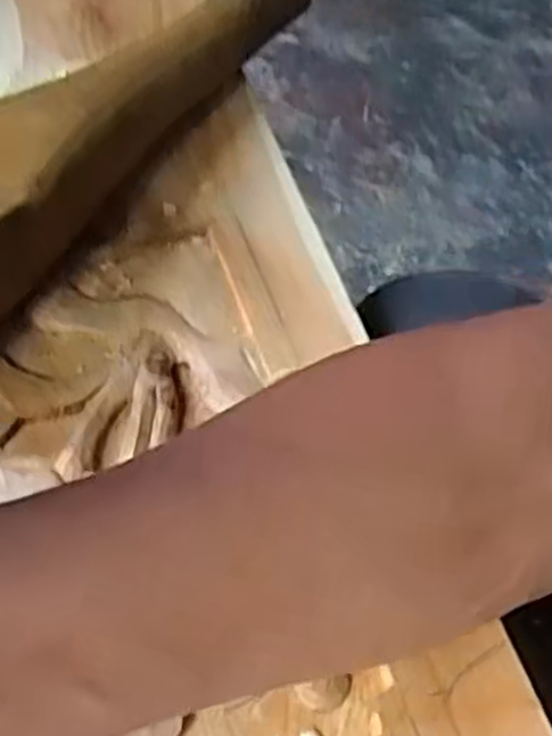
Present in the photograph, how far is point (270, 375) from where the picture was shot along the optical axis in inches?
13.33

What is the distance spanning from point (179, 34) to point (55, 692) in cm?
28.8

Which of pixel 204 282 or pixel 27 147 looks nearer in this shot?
pixel 27 147

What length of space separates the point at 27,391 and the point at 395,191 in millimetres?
914

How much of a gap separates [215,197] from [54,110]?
74mm

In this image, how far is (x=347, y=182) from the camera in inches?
45.11

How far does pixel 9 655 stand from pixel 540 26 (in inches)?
56.14

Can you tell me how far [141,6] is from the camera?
44.1cm

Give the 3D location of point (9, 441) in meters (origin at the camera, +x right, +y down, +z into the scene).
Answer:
(-0.096, 0.027, 0.313)

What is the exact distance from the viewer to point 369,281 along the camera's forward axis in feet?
3.505

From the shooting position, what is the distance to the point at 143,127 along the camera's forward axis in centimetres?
36.3

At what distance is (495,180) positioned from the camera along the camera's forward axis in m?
1.220

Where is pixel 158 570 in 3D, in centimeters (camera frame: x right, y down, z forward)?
(-2.6, 4.5, 19.1)

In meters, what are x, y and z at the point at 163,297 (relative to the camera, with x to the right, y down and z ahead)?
(-0.045, -0.026, 0.354)

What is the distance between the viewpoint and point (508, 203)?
3.950 feet

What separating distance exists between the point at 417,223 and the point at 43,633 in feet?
3.338

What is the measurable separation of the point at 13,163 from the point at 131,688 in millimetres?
199

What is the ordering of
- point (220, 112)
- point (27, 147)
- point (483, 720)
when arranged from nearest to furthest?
point (483, 720), point (27, 147), point (220, 112)

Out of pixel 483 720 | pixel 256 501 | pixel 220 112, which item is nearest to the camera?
pixel 256 501

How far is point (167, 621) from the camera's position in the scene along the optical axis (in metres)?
0.194

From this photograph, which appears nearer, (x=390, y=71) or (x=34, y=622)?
(x=34, y=622)

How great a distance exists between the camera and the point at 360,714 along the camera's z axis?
27.7 centimetres

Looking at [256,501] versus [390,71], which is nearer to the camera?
[256,501]
